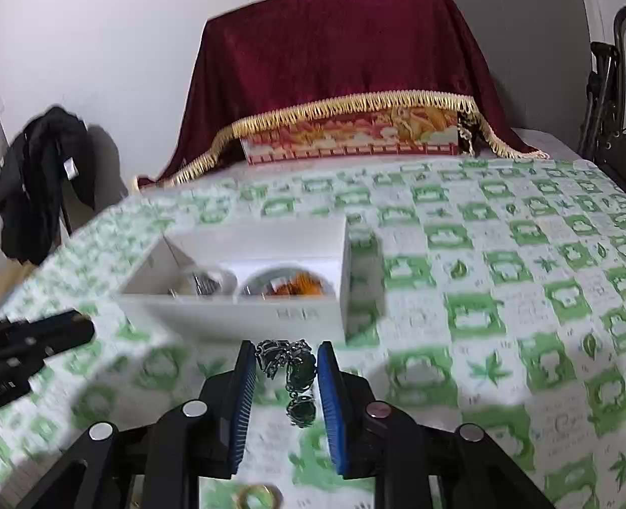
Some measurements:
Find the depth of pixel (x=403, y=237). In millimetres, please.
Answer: Close to 287 millimetres.
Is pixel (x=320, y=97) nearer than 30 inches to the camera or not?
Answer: Yes.
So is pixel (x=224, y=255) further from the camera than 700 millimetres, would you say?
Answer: No.
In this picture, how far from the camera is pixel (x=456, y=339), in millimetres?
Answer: It's roughly 186 millimetres from the lens.
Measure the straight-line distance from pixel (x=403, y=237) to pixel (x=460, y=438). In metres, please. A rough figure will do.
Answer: Just about 0.24 metres.
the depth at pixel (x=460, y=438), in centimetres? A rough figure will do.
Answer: Its depth is about 6 centimetres.
